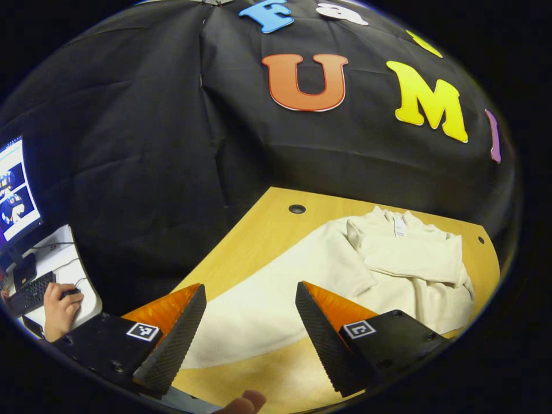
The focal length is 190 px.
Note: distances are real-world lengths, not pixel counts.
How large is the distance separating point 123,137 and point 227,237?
1.842 feet

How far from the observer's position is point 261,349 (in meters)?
0.189

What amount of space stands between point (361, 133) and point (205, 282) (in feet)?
2.191

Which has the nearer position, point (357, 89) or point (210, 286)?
point (210, 286)

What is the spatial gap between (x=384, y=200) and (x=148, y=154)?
91.7cm

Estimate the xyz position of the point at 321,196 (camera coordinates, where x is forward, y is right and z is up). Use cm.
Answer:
(69.5, 17.5, 4.7)

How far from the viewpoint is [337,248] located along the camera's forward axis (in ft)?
1.259

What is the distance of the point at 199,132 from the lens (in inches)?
25.89

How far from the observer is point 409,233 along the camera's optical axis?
0.451 metres

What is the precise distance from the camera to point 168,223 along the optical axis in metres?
0.699

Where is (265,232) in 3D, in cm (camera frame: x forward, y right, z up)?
(47.8, -2.6, -7.6)

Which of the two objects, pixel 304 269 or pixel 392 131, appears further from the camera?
pixel 392 131

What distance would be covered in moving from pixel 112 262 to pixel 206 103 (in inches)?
35.44

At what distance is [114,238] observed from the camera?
1.752 ft

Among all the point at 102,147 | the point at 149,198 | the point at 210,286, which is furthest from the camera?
the point at 149,198

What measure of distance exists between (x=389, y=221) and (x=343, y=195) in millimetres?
218

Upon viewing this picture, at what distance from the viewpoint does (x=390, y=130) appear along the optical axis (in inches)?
19.32

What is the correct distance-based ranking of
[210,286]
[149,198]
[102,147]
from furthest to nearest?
1. [149,198]
2. [102,147]
3. [210,286]

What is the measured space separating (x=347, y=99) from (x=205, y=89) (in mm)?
560

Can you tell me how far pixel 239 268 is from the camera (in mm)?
349

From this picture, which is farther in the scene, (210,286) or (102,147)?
(102,147)

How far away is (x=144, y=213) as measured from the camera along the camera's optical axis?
60.9 cm

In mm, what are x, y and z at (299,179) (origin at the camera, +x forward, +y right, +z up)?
(710, 95, 121)
